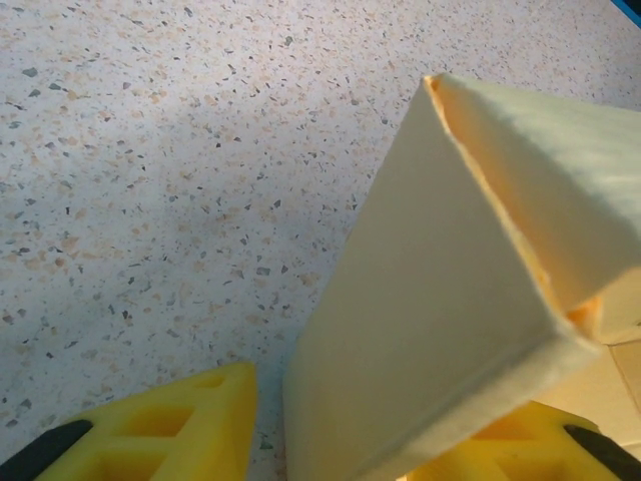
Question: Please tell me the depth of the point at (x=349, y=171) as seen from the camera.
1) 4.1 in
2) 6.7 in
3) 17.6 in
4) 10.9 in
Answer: 2

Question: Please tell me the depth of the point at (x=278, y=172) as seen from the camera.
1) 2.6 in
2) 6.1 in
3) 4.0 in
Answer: 2

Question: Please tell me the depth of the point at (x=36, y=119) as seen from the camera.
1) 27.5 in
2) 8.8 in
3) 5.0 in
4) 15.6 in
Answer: 3

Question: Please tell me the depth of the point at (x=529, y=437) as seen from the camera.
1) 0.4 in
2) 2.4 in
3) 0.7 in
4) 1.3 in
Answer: 2

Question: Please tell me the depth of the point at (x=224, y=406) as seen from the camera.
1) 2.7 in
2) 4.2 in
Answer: 1

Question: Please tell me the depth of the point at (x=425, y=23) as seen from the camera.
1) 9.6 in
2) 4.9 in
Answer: 1

